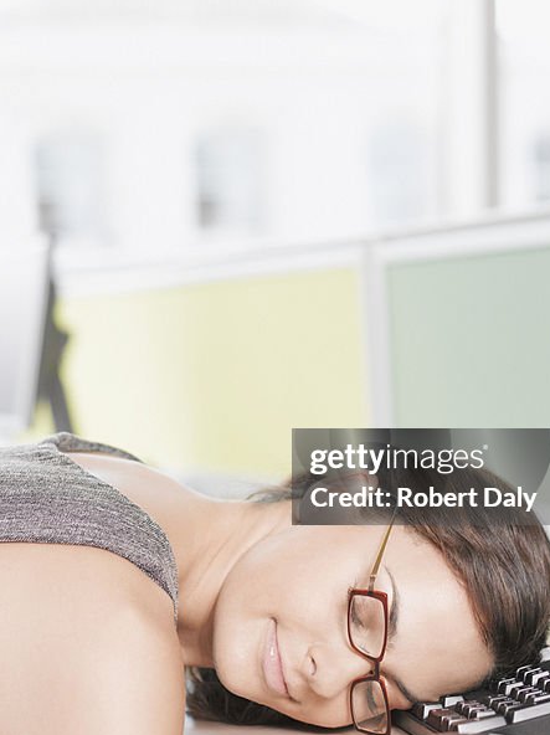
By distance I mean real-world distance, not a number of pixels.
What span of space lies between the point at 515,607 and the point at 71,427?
61.0 inches

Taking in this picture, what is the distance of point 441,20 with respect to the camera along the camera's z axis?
2665mm

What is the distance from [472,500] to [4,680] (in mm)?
377

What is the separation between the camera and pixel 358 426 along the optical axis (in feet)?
6.53

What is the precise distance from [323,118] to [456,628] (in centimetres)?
1250

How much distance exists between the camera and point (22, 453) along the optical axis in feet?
3.55

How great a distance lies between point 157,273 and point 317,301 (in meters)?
0.57

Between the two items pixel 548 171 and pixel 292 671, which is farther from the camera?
pixel 548 171

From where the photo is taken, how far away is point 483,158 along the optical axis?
102 inches

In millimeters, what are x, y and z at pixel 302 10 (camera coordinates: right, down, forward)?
(280, -3720, 12440)

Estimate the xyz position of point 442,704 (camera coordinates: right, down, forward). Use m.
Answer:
(0.12, 0.24, 0.90)

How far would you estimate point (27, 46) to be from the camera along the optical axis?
38.4 feet

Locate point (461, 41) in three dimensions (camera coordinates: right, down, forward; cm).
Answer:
(41, -71, 259)

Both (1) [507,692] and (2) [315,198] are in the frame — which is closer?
(1) [507,692]

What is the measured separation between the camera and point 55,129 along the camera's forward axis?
1180cm

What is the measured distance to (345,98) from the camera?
511 inches

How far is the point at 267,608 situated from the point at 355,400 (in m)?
1.07

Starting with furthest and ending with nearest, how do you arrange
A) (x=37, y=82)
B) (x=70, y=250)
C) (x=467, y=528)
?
(x=37, y=82) > (x=70, y=250) > (x=467, y=528)

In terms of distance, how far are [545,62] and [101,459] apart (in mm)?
2085

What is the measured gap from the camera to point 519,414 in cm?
169

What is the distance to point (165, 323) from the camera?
252 cm

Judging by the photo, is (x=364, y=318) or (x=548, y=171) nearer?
(x=364, y=318)

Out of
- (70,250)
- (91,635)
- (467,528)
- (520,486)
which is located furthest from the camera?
(70,250)
